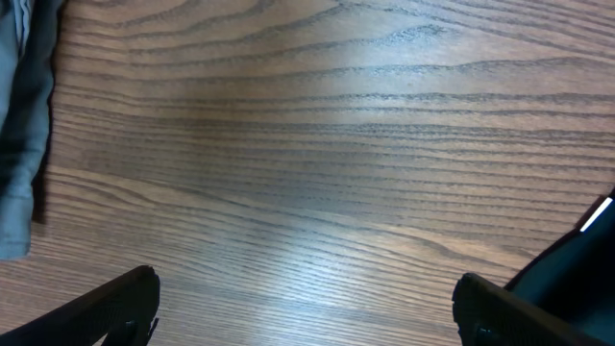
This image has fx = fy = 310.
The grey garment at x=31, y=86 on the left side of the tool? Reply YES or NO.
YES
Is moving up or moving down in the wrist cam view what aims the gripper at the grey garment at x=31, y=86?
Up
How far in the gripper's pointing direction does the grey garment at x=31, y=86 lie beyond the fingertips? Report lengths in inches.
~4.0in
